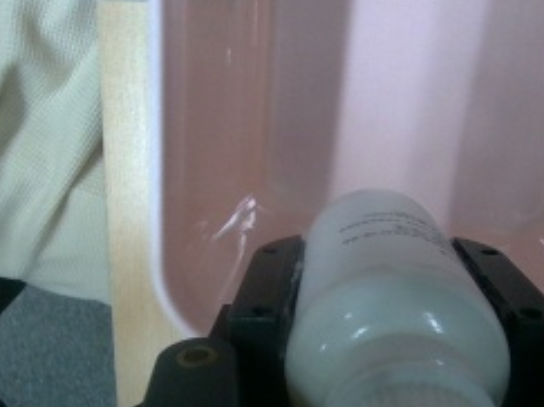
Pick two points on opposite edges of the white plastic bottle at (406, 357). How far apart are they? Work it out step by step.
True size ≈ 3.3 cm
Opposite edges: (286, 362), (506, 353)
Size in pixels = √((506 - 286)² + (362 - 353)²) = 220 px
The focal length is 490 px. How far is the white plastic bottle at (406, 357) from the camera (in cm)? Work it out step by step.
Distance from the camera = focal length × true size / size in pixels = 490 × 3.3 / 220 = 7.3 cm
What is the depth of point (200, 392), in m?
0.065
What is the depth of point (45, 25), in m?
0.242
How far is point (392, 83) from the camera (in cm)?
21.9
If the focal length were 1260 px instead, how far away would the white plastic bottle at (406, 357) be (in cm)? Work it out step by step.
Distance from the camera = focal length × true size / size in pixels = 1260 × 3.3 / 220 = 18.9 cm
